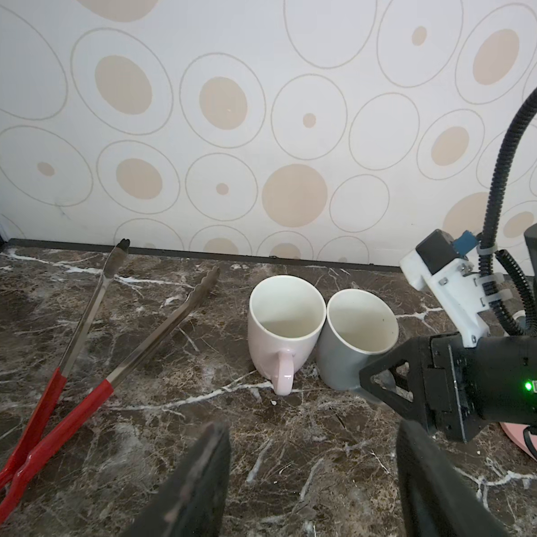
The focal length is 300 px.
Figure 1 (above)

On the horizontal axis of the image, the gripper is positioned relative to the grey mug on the left.
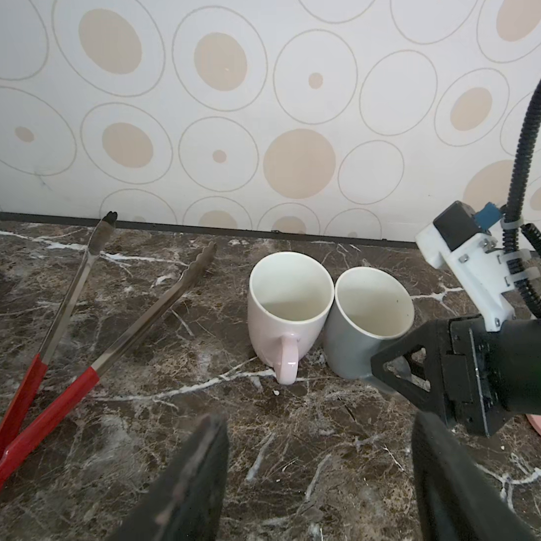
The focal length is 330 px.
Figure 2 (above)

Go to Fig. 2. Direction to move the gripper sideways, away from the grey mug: left.
